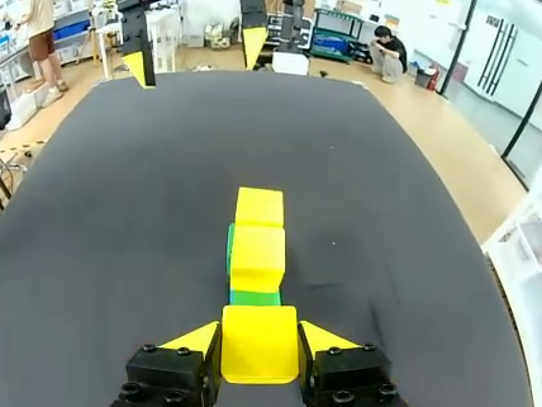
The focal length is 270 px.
Depth reading at the point at (334,275) in cm? Answer in JSON.

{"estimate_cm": 24.5}

Is the separation between the bright yellow cube @ (258,358) and the camera under 4 cm? Answer in JSON.

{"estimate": false}

please estimate depth for the point at (238,45)
I need it in cm. Answer in JSON.

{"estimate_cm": 334.8}

camera to the point at (271,203) distance pls
I need it in cm. Answer in JSON.

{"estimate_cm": 17.7}

please estimate depth for the point at (250,165)
I need it in cm. Answer in JSON.

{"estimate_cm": 34.2}

How long would a straight line from the point at (480,173) to the bright yellow cube @ (258,358) be in cm? Answer in JSON.

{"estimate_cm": 277.9}

Is the point at (194,297) more in the foreground than the point at (393,108)? Answer in JSON.

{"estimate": true}

